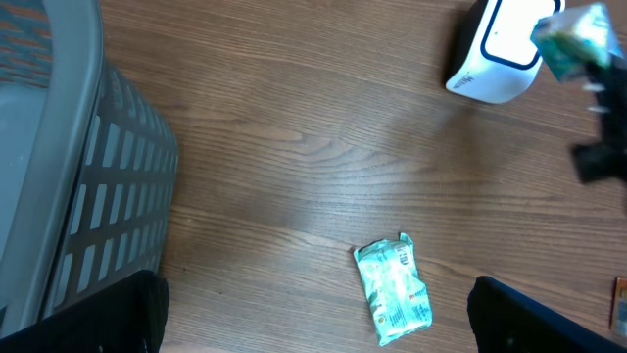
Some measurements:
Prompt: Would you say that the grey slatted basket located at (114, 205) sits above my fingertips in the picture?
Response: Yes.

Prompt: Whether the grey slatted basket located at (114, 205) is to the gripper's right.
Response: No.

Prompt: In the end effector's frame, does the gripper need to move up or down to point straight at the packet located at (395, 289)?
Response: down

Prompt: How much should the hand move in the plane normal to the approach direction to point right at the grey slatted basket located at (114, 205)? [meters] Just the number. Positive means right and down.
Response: [-0.130, 0.034]

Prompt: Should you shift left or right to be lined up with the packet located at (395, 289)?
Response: right

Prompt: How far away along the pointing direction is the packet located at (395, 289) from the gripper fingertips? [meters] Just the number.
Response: 0.215

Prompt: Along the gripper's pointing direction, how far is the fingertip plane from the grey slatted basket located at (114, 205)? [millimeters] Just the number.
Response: 105

